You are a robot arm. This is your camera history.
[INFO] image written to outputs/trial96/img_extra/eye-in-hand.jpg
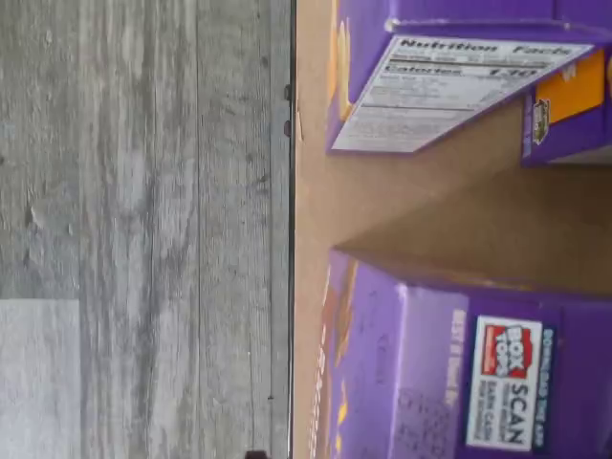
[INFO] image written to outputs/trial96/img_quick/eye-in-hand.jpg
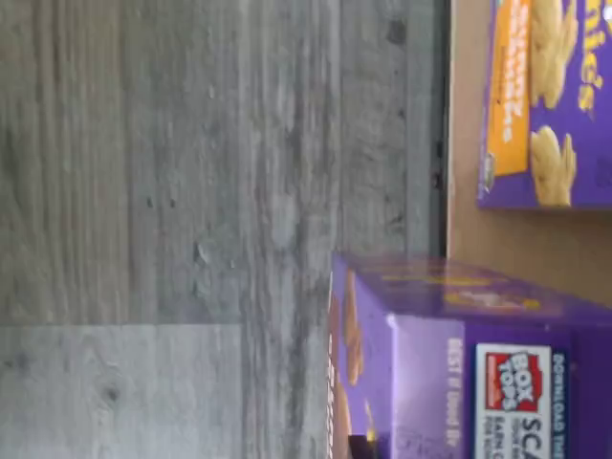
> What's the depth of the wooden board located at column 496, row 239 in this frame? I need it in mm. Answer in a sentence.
The depth at the wooden board located at column 496, row 239 is 355 mm.
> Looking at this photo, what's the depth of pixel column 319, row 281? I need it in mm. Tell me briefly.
The depth at pixel column 319, row 281 is 425 mm.
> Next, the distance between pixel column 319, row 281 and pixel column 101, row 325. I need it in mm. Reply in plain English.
Straight-line distance, pixel column 319, row 281 to pixel column 101, row 325: 163 mm.
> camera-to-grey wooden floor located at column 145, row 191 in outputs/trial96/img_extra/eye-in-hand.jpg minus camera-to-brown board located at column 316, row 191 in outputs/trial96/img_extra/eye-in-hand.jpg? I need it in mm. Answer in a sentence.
Compared with the brown board located at column 316, row 191 in outputs/trial96/img_extra/eye-in-hand.jpg, the grey wooden floor located at column 145, row 191 in outputs/trial96/img_extra/eye-in-hand.jpg is farther from the lens by 63 mm.
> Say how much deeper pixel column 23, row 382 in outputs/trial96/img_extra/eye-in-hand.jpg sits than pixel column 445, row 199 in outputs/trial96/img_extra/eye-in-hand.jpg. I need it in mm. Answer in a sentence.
The difference in camera distance, pixel column 23, row 382 in outputs/trial96/img_extra/eye-in-hand.jpg minus pixel column 445, row 199 in outputs/trial96/img_extra/eye-in-hand.jpg, is 62 mm.
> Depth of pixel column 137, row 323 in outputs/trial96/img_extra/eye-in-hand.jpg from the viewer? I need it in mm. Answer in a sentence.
Judging by eye, pixel column 137, row 323 in outputs/trial96/img_extra/eye-in-hand.jpg is 376 mm from the camera.
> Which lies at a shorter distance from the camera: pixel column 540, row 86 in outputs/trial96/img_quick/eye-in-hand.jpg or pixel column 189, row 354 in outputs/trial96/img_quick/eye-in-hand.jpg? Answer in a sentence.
Of pixel column 540, row 86 in outputs/trial96/img_quick/eye-in-hand.jpg and pixel column 189, row 354 in outputs/trial96/img_quick/eye-in-hand.jpg, nearest the camera position is pixel column 540, row 86 in outputs/trial96/img_quick/eye-in-hand.jpg.
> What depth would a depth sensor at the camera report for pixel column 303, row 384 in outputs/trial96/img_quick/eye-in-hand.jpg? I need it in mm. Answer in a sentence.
The depth at pixel column 303, row 384 in outputs/trial96/img_quick/eye-in-hand.jpg is 430 mm.
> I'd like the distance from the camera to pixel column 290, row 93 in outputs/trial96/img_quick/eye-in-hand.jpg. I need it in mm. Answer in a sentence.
The camera is separated from pixel column 290, row 93 in outputs/trial96/img_quick/eye-in-hand.jpg by 416 mm.
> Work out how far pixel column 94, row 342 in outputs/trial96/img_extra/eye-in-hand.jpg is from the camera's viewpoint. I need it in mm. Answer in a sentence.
Pixel column 94, row 342 in outputs/trial96/img_extra/eye-in-hand.jpg sits 375 mm from the camera.
